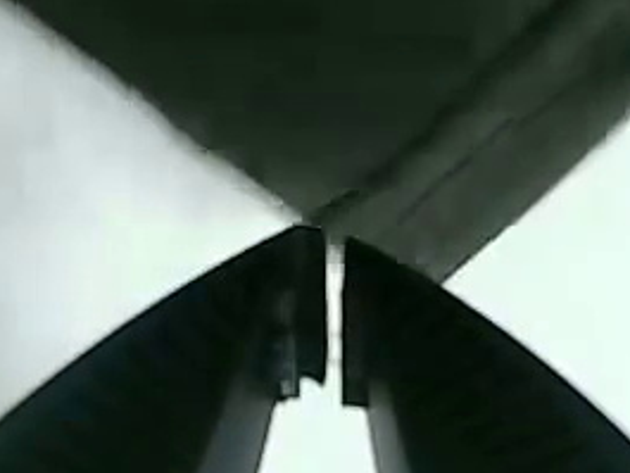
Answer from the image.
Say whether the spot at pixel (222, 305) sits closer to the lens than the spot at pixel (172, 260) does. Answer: Yep
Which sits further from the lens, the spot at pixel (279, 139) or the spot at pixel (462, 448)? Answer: The spot at pixel (279, 139)
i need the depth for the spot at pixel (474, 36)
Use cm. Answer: 17.2 cm
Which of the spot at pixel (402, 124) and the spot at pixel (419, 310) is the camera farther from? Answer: The spot at pixel (402, 124)
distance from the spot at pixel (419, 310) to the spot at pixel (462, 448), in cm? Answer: 2.6 cm
